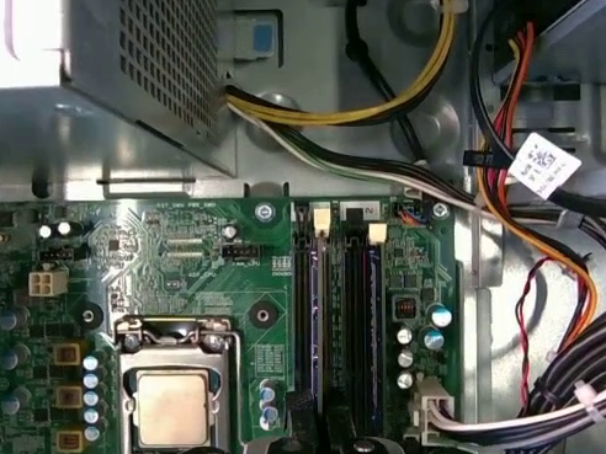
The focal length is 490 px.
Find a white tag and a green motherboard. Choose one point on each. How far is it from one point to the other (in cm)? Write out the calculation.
White tag: pixel (541, 166), depth: about 12.3 cm
Green motherboard: pixel (91, 341), depth: about 20.7 cm
Offset across the image: about 16.1 cm
Depth offset = 20.7 - 12.3 = 8.4 cm
Straight-line distance = sqrt(offset across the image^2 + depth offset^2) = sqrt(16.1^2 + 8.4^2) = 18.2 cm
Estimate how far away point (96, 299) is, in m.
0.208
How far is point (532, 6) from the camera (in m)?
0.147
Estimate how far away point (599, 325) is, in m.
0.145
